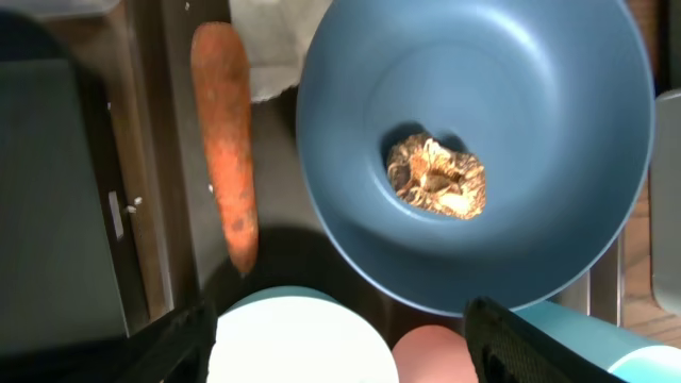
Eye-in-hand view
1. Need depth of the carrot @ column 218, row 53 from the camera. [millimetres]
~168 millimeters.
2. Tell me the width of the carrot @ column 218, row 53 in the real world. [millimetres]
~23 millimeters.
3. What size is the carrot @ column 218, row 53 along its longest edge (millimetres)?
~130 millimeters.
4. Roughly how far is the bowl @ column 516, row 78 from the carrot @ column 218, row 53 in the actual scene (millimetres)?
~184 millimeters.
